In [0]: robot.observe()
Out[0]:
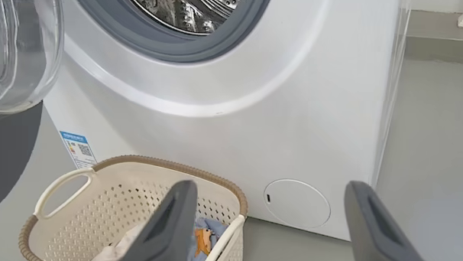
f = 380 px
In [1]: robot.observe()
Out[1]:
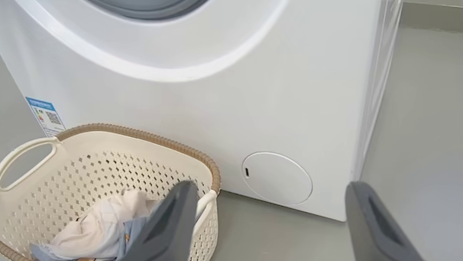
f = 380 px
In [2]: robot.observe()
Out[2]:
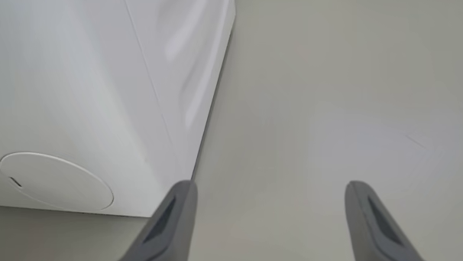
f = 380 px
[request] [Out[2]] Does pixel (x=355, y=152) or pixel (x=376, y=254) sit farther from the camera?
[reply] pixel (x=355, y=152)
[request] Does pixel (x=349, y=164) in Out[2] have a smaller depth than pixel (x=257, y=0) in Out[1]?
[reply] no
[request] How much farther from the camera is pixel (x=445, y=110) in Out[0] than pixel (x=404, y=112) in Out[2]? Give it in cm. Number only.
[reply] 36.0
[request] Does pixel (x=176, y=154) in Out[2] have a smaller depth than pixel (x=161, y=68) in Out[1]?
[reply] yes
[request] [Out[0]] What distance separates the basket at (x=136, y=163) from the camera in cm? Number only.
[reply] 62.4
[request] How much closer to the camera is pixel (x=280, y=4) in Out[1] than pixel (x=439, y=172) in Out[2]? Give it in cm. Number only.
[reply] 5.9
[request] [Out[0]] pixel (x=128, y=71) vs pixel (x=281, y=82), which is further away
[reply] pixel (x=128, y=71)
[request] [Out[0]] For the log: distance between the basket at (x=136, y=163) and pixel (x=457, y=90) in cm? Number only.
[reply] 79.4
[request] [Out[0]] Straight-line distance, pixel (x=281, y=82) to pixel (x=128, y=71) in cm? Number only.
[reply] 24.8
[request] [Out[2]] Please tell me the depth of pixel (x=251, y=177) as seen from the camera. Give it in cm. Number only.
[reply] 45.5
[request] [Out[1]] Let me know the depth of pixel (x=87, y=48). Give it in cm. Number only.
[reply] 53.9
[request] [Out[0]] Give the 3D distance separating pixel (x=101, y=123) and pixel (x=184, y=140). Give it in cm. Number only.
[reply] 16.2
